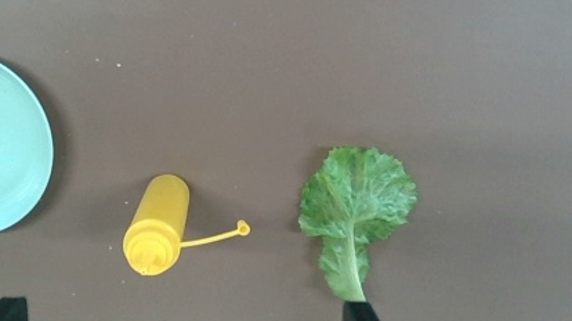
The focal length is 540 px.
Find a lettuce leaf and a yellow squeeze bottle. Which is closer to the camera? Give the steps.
Lettuce leaf: pixel (358, 198), depth ≈ 55.7 cm
Yellow squeeze bottle: pixel (154, 240), depth ≈ 42.5 cm
Comparison: 42.5 < 55.7
Answer: yellow squeeze bottle
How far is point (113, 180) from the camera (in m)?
0.577
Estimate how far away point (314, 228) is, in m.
0.568
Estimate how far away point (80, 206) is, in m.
0.584
